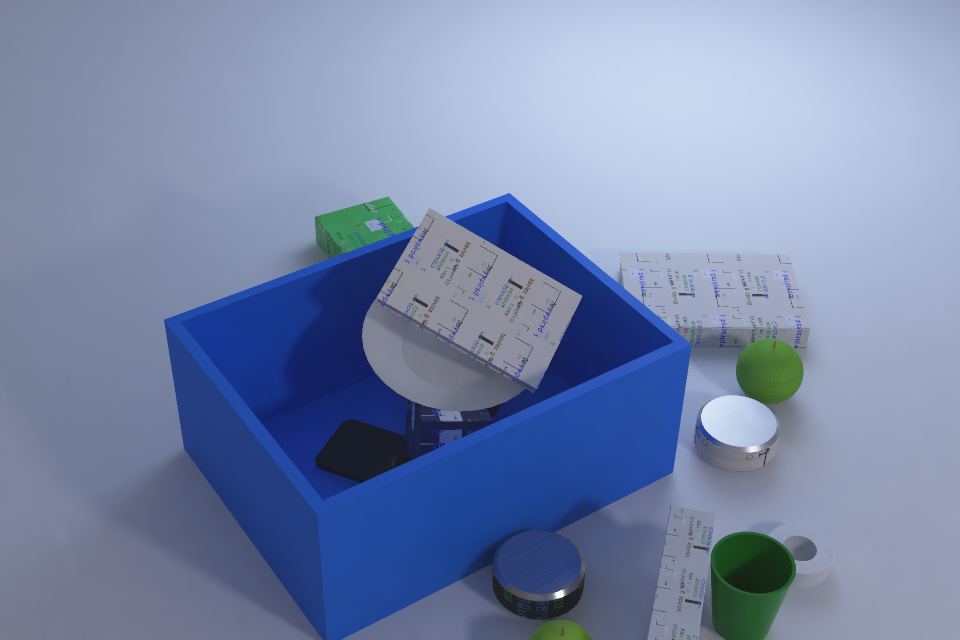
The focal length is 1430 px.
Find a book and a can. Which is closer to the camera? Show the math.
Book: at (720, 296), depth ≈ 162.7 cm
Can: at (736, 433), depth ≈ 144.3 cm
Compare the depths: 144.3 < 162.7
Answer: can
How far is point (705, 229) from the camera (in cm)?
177.9
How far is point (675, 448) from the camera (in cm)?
142.5
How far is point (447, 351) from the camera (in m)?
1.40
